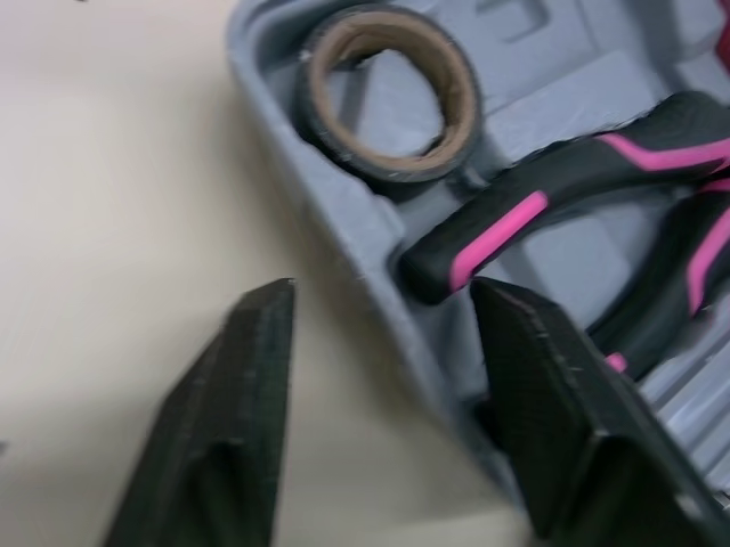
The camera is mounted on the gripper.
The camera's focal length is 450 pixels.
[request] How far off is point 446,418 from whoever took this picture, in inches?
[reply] approx. 3.2 inches
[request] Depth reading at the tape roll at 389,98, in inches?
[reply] approx. 3.9 inches
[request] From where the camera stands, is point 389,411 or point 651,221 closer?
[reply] point 389,411
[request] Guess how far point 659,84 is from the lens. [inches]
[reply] approx. 5.2 inches
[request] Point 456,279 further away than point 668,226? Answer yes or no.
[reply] no
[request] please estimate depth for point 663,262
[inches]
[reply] approx. 4.6 inches
